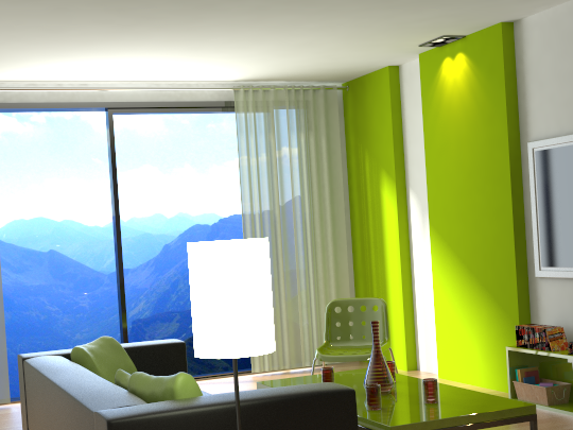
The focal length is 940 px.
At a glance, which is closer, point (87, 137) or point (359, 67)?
point (359, 67)

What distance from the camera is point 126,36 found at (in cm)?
632

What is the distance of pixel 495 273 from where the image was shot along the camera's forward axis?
6.89 metres

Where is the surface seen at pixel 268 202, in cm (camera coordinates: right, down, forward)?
(-16, -11, 849)

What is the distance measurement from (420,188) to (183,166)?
7073mm

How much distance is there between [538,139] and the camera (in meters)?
6.54

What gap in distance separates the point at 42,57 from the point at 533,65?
3465 millimetres

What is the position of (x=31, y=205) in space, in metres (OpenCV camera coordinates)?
(-3.78, -0.14, 13.85)

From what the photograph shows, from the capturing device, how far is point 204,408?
3481mm

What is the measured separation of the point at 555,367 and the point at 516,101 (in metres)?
1.87

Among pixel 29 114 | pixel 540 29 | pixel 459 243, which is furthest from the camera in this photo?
pixel 29 114

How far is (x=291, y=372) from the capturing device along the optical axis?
8483 mm

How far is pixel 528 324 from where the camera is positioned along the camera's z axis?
649 cm

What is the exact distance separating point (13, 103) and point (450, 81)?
355cm

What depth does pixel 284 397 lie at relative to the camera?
11.8ft

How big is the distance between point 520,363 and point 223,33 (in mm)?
3049

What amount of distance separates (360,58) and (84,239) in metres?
7.53

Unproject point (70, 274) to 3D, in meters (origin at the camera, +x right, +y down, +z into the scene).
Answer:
(-3.24, 0.89, 14.02)

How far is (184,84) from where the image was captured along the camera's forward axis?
27.5ft

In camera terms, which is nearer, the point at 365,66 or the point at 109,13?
the point at 109,13

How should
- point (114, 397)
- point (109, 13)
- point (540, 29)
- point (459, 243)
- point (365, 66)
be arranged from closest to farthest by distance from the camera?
point (114, 397)
point (109, 13)
point (540, 29)
point (459, 243)
point (365, 66)

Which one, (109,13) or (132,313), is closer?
(109,13)

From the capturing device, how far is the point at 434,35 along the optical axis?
701 centimetres
